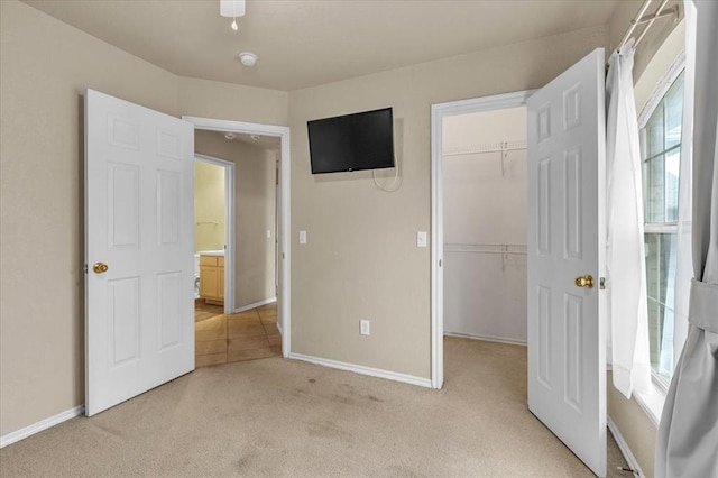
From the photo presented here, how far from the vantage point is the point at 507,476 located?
164cm

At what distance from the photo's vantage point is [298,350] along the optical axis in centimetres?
315

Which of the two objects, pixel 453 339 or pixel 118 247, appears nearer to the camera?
pixel 118 247

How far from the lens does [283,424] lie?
6.82 ft

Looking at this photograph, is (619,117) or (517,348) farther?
(517,348)

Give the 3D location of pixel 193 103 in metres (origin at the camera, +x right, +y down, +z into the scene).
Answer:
(-1.39, -1.13, 2.90)

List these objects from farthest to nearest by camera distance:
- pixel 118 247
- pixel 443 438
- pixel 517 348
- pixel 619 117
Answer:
1. pixel 517 348
2. pixel 118 247
3. pixel 443 438
4. pixel 619 117

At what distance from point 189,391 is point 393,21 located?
286cm

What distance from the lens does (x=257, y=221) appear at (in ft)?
17.3

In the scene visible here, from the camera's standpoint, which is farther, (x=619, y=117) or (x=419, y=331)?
(x=419, y=331)

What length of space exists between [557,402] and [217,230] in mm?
5478

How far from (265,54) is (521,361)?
326 cm

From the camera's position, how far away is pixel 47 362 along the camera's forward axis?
2.07 metres

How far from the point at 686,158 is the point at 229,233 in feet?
15.2

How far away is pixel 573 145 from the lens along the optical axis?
5.87 feet

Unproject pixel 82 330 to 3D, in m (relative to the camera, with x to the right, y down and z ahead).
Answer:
(-1.80, 0.60, 2.25)

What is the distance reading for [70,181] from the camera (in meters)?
2.18

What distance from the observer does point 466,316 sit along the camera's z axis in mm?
3779

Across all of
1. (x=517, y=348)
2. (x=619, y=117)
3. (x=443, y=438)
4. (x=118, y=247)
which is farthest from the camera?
(x=517, y=348)

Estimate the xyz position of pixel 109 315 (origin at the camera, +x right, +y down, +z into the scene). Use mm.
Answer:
(-1643, 506, 2275)

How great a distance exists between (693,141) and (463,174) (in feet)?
9.61

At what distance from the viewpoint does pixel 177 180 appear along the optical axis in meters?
2.71

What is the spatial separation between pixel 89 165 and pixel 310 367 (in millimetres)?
2162
